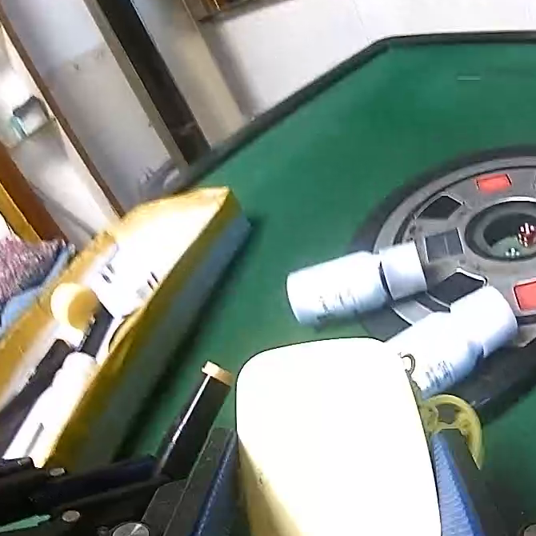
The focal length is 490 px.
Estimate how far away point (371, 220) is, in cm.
35.3
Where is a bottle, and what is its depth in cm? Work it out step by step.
Pixel: (355, 284)
Edges: (288, 301), (422, 265)
Size in pixels = sqrt((422 - 288)^2 + (301 - 265)^2) = 139 px
True size: about 7.7 cm
Distance = focal length * true size / size in pixels = 490 * 7.7 / 139 = 27.1 cm
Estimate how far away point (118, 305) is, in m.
0.375
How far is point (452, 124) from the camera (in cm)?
42.2
